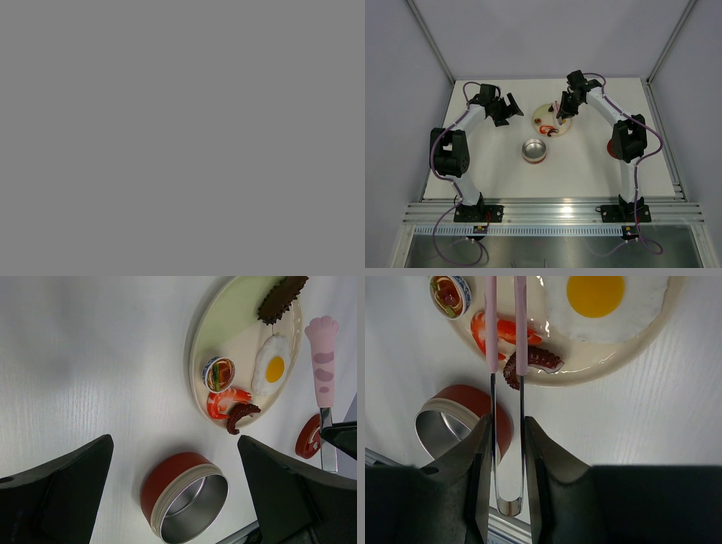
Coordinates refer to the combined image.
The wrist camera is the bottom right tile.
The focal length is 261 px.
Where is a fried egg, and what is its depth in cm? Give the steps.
Location: (598, 283)
Edge pixels: (542, 283), (667, 283)
Size in pixels = 667 − 542 = 125 px
Physical size ≈ 8.4 cm
Depth = focal length × physical size / size in pixels = 261 × 8.4 / 125 = 17.5 cm
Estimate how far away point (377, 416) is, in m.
0.488
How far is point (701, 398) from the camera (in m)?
0.200
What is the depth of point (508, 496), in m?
0.417
